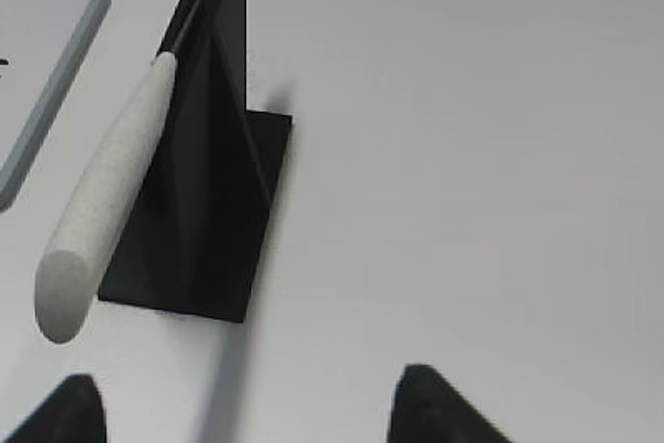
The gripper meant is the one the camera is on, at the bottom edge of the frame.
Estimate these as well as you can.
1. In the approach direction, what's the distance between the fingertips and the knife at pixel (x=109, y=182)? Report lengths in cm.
16.4 centimetres
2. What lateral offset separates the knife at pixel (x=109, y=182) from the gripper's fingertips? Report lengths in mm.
left by 45 millimetres
